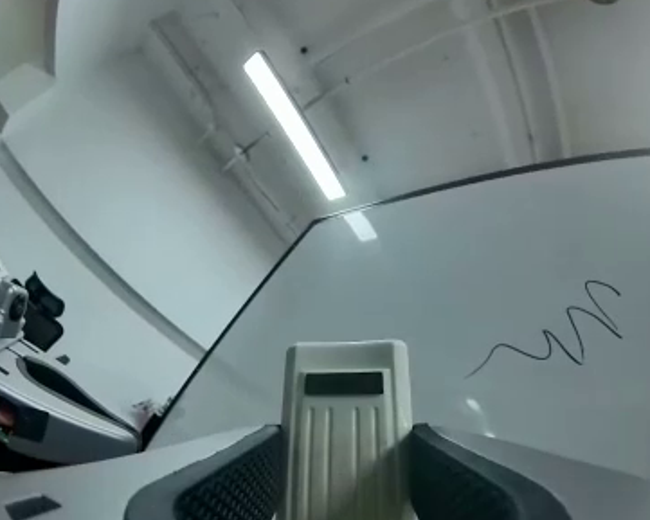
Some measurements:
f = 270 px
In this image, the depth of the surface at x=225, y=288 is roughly 9 feet.
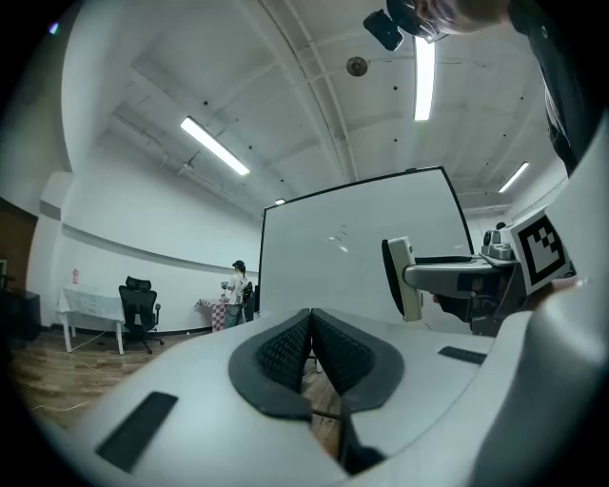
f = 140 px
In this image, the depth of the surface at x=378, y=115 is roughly 6 feet.
